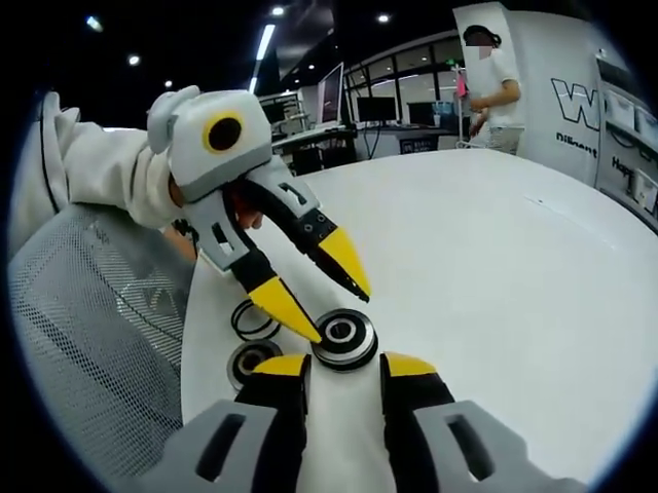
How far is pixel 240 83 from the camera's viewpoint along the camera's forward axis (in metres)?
3.310

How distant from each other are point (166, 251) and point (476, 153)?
984mm

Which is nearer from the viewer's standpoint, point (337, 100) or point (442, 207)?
point (442, 207)

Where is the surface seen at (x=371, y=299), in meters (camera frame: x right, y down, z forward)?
(0.027, 0.037, 0.172)

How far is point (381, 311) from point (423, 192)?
0.882ft

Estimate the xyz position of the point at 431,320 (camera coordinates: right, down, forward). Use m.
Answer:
(0.068, 0.050, 0.144)

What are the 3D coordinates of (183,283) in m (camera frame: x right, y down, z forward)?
(-0.210, 0.042, 0.239)

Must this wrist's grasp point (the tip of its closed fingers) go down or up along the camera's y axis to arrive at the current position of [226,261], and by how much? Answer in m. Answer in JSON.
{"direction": "up", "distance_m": 0.057}

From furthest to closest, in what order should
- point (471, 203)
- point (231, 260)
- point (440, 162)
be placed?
point (440, 162) → point (471, 203) → point (231, 260)

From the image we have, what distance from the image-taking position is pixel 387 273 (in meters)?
0.196

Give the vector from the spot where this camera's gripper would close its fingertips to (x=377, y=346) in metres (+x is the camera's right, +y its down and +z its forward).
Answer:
(0.021, -0.001, 0.005)

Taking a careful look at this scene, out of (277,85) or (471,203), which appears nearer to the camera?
(471,203)

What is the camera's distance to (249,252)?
0.121 meters

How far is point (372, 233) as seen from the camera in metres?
0.258

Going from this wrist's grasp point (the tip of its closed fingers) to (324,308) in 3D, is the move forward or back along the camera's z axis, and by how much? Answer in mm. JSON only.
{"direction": "forward", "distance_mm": 46}

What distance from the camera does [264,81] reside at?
11.624ft

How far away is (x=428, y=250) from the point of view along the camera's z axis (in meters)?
0.215

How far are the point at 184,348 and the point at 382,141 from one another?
2264 mm

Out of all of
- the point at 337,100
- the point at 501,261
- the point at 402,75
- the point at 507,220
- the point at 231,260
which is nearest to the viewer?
the point at 231,260

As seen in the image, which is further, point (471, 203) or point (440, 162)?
point (440, 162)

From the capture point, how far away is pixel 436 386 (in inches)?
2.69

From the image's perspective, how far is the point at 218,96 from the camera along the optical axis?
0.090 m

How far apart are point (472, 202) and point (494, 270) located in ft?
0.569

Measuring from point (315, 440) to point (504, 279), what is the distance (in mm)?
198

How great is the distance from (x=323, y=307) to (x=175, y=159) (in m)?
0.151

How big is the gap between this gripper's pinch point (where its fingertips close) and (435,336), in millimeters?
63

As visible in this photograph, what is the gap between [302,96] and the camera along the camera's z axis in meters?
4.054
